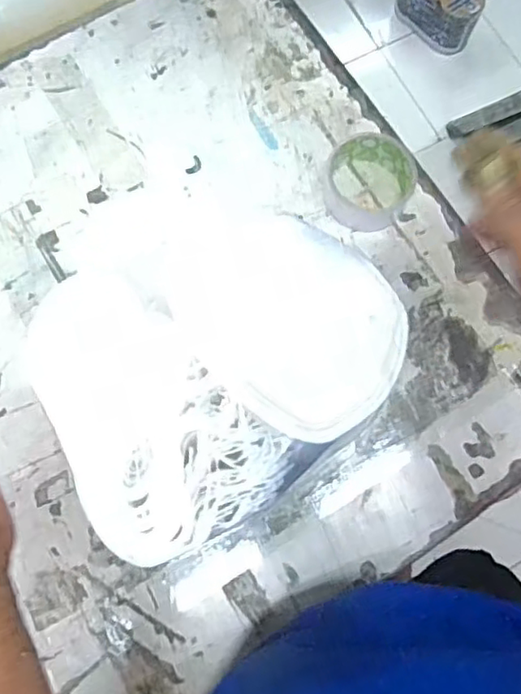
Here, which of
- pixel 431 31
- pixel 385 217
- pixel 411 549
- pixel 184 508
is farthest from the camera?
pixel 431 31

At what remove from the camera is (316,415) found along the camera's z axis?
321 mm

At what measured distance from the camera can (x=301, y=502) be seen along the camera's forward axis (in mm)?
578

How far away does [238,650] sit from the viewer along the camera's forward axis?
55.1cm

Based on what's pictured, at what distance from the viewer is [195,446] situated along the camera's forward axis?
1.062ft

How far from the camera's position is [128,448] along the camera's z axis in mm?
320

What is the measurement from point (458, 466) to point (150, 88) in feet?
1.609

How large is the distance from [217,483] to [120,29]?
55.7cm

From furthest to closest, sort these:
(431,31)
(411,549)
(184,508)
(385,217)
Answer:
(431,31)
(385,217)
(411,549)
(184,508)

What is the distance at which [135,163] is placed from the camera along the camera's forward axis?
0.647m

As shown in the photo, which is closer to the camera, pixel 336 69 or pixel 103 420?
pixel 103 420

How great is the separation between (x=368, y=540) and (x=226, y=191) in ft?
1.186

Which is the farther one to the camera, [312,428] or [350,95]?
[350,95]

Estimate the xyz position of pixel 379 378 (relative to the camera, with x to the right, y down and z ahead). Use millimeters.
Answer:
(61, 16, 326)

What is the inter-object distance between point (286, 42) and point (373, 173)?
6.95 inches

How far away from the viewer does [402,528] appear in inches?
22.55

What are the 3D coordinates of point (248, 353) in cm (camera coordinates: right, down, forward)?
(-0.6, 0.3, 33.2)

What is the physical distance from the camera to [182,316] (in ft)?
1.108

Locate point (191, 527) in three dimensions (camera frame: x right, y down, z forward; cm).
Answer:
(-3.3, 8.6, 31.6)

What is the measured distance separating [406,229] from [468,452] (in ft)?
0.736

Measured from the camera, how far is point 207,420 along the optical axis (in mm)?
326

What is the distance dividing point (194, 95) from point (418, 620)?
53.3 cm
